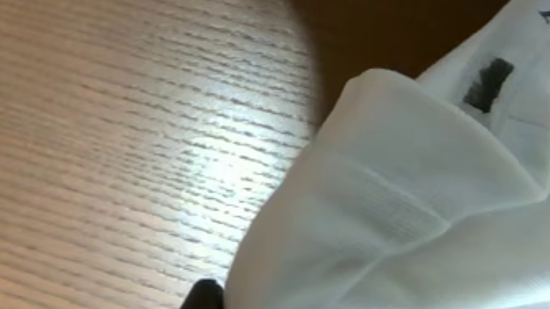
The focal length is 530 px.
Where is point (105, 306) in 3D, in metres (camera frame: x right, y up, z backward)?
(-0.068, -0.061, -0.212)

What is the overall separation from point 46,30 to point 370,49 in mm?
105

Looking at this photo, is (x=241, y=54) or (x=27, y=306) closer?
(x=241, y=54)

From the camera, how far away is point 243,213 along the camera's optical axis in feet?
0.626

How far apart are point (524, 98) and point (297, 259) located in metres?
0.086

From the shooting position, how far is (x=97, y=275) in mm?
206

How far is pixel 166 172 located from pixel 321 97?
0.198 feet

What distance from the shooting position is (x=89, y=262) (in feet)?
0.668

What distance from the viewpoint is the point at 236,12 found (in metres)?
0.162

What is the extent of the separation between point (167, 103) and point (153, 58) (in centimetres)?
1.6

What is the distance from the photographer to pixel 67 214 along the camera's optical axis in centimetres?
19.5

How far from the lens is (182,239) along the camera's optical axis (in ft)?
0.646

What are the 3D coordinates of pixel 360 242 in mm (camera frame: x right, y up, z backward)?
(15, -15, -96)

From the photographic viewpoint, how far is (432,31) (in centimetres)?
16.2

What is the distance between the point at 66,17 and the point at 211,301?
12.0cm

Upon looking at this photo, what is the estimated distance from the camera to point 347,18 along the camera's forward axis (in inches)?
6.36

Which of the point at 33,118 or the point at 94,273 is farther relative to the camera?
the point at 94,273

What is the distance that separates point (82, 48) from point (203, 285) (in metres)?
0.110

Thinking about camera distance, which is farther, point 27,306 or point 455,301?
point 27,306

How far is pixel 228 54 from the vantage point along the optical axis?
16.8 cm

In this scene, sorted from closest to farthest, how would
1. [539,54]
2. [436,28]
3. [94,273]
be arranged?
[539,54] < [436,28] < [94,273]

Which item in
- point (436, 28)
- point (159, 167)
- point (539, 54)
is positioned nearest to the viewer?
point (539, 54)

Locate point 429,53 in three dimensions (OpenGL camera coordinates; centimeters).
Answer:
(4.7, 3.1, -16.5)
